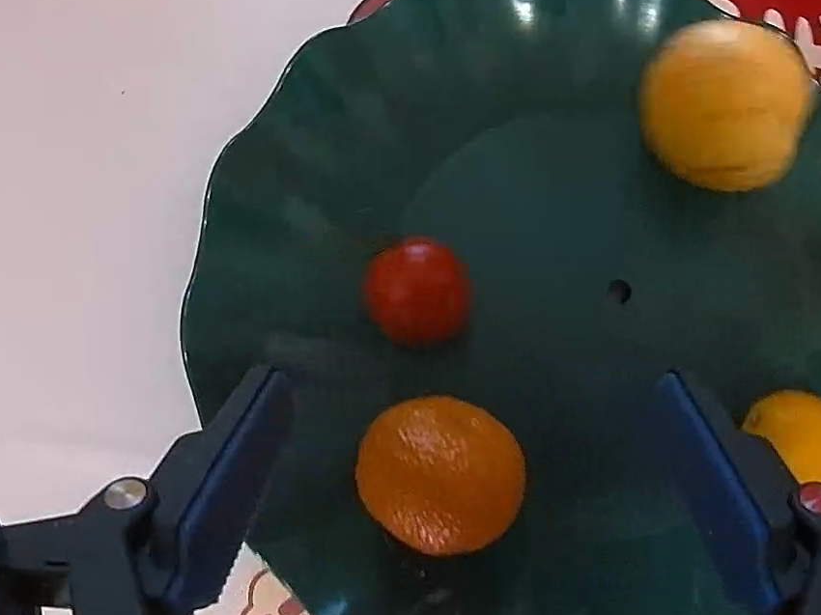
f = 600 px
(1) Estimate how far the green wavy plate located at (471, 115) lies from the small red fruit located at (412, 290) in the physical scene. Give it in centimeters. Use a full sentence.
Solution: The distance separating the small red fruit located at (412, 290) and the green wavy plate located at (471, 115) is roughly 6.7 cm.
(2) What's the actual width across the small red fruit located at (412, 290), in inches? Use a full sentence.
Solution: A grasp on the small red fruit located at (412, 290) requires a jaw opening of about 1.0 in.
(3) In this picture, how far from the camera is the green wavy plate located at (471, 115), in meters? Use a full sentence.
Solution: Seen from the camera, the green wavy plate located at (471, 115) lies at a depth of 0.190 m.
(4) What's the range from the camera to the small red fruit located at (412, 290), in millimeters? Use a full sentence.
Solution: Measured from the camera, the small red fruit located at (412, 290) is 149 mm away.
